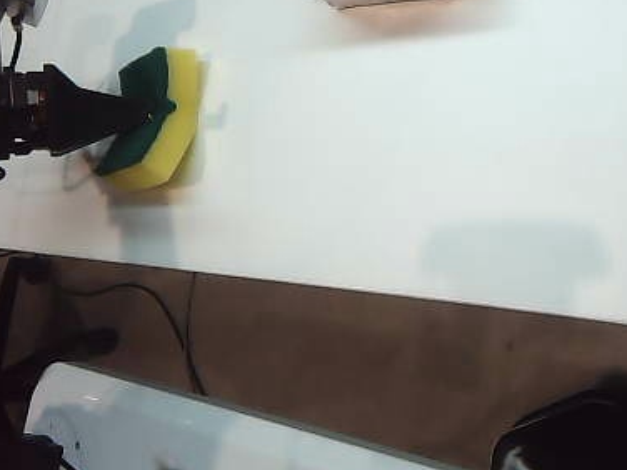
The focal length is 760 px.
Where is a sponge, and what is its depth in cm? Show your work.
Location: (144, 157)
Endpoints: (135, 191), (171, 49)
Apparent size = sqrt((171 - 135)^2 + (191 - 49)^2) = 146 px
Actual size ≈ 11.0 cm
Distance from the camera = focal length * actual size / apparent size = 760 * 11.0 / 146 = 57.3 cm
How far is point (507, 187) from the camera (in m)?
0.399
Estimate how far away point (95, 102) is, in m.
0.551
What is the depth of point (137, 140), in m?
0.558
